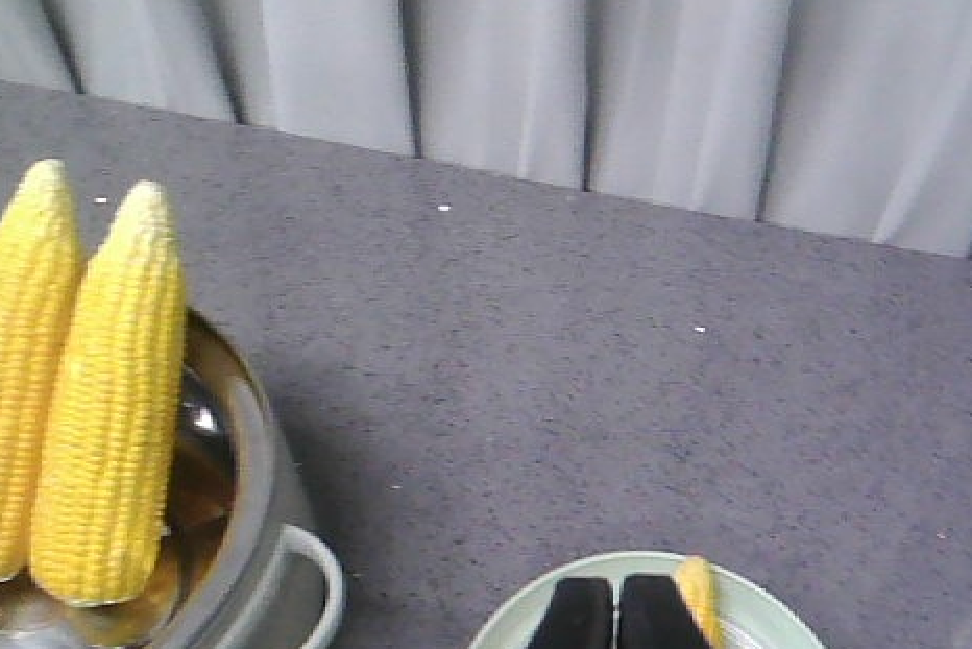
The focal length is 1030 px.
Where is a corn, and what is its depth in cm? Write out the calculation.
Pixel: (107, 458)
Endpoints: (84, 604), (150, 183)
Apparent size = sqrt((150 - 84)^2 + (604 - 183)^2) = 426 px
Actual size: about 17.7 cm
Depth = focal length * actual size / apparent size = 1030 * 17.7 / 426 = 42.8 cm
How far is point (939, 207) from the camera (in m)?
0.72
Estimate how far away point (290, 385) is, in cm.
61.9
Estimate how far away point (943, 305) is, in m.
0.72
